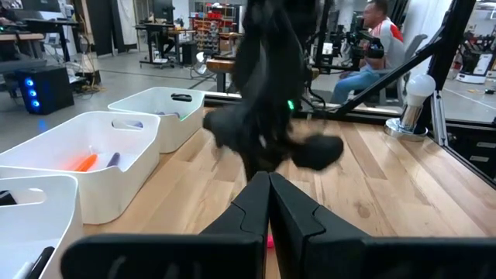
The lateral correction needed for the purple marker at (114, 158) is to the left.
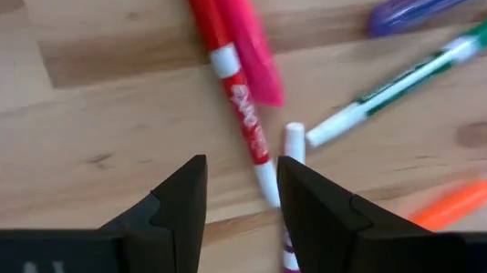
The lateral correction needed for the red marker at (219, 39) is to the left.
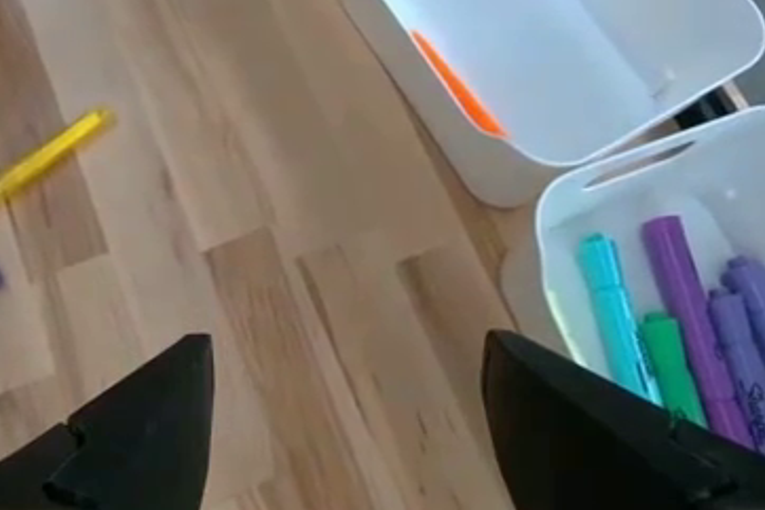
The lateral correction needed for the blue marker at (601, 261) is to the right.
